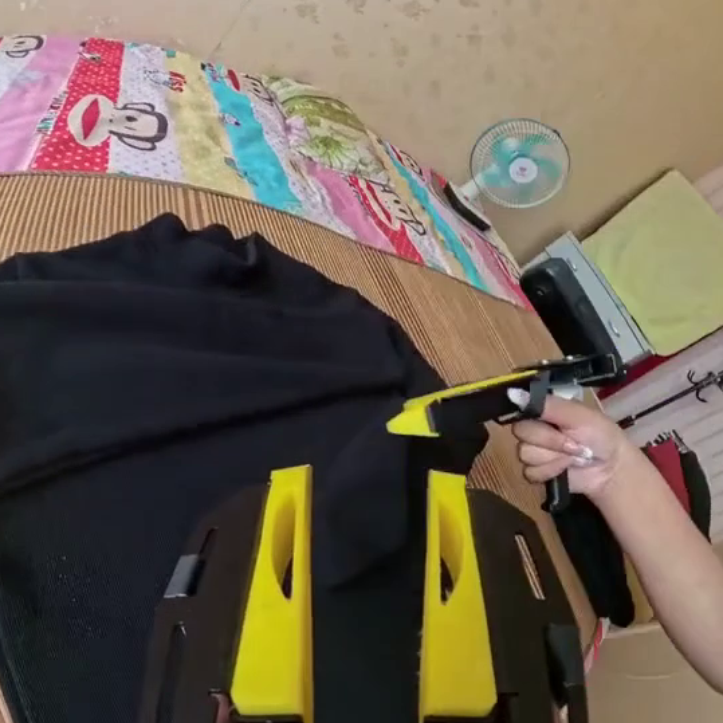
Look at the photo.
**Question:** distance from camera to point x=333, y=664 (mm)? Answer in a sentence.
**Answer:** The camera is separated from point x=333, y=664 by 206 mm.

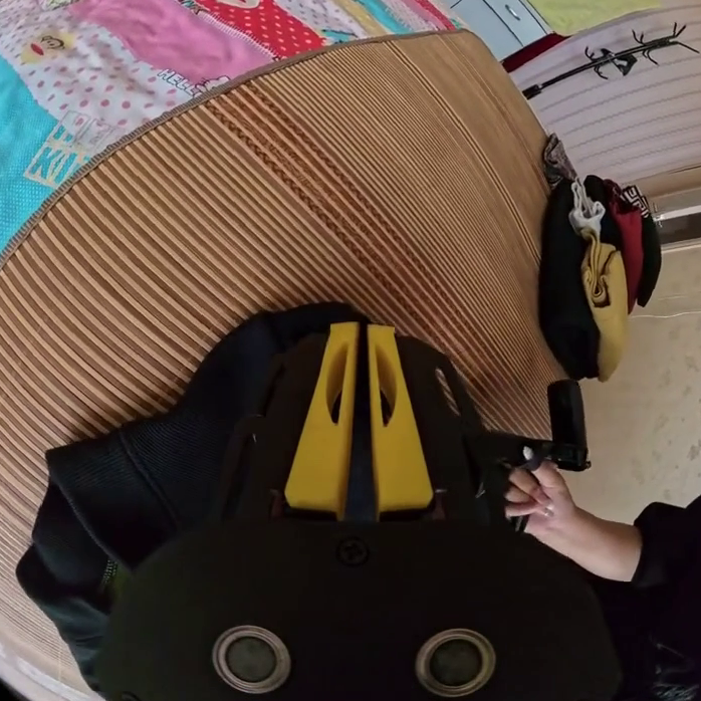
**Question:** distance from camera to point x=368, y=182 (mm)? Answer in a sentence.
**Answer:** The camera is separated from point x=368, y=182 by 249 mm.

